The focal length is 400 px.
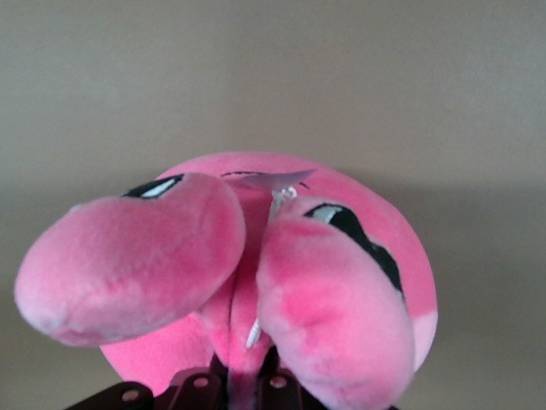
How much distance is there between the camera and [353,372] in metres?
0.088

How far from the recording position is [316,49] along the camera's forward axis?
265 millimetres

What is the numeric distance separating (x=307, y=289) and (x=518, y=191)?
9.70 inches

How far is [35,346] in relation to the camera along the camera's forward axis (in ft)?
1.025

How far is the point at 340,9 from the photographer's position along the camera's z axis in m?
0.260

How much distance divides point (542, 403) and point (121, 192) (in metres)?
0.361

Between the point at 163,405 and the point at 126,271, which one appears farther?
the point at 163,405

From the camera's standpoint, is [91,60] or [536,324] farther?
[536,324]

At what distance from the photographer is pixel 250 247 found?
0.123 metres

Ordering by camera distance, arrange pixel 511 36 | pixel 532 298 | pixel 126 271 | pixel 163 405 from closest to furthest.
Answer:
1. pixel 126 271
2. pixel 163 405
3. pixel 511 36
4. pixel 532 298

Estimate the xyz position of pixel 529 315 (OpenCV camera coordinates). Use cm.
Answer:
(19.3, 8.3, 29.2)

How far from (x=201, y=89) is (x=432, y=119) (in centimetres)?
15.9

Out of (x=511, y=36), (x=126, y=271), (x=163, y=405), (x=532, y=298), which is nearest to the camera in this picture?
(x=126, y=271)

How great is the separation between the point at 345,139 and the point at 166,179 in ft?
0.574

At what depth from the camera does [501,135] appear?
27.0cm

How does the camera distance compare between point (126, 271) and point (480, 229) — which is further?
point (480, 229)

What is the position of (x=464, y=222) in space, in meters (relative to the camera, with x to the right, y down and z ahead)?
(0.137, 0.013, 0.282)

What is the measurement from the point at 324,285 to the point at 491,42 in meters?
0.246

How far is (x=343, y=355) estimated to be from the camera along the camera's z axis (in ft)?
0.291

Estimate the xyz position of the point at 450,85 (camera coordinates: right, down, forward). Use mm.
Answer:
(119, -80, 265)

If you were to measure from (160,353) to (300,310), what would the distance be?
87 millimetres

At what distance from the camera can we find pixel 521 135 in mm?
269

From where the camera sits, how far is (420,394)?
307 mm
